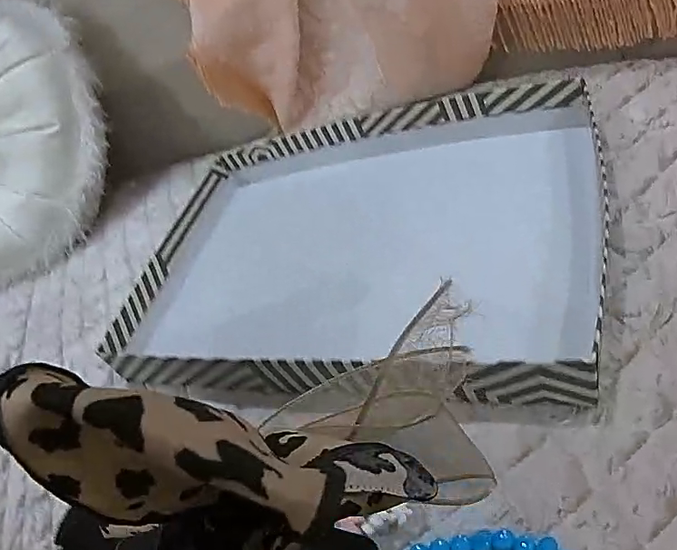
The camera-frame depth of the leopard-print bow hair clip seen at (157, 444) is 0.070 meters.
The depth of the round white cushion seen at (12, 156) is 0.575 meters.
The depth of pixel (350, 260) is 0.376 meters.
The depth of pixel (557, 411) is 0.240 meters.
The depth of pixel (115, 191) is 0.729 meters.
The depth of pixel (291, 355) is 0.338 meters.
